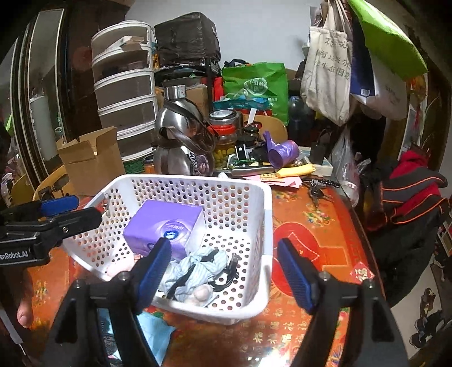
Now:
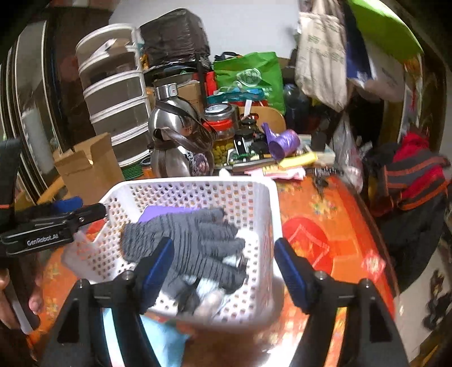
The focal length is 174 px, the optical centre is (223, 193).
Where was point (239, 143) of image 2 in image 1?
[240, 149]
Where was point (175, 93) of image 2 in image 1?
[183, 95]
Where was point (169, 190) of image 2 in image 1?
[169, 187]
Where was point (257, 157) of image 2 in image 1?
[256, 164]
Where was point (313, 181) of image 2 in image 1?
[309, 191]
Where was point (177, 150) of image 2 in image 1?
[180, 150]
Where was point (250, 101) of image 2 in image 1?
[255, 109]
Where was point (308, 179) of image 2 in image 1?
[304, 188]
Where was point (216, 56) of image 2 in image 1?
[226, 63]
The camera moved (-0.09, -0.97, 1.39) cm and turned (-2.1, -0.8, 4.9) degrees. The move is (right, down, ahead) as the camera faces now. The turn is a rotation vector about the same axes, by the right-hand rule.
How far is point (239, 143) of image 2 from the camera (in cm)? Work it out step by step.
Match in image 1: (240, 149)
Lens distortion: small
With the camera's turn undone = (240, 149) rotated by (2.1, 0.8, -4.9) degrees = (238, 141)
Shift in y = 141 - 143 = -2 px, too small to triangulate
Estimated depth ≈ 49.2 cm
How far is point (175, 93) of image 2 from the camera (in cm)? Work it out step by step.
Match in image 1: (183, 95)
Lens distortion: too large to triangulate
Estimated depth ≈ 32.6 cm
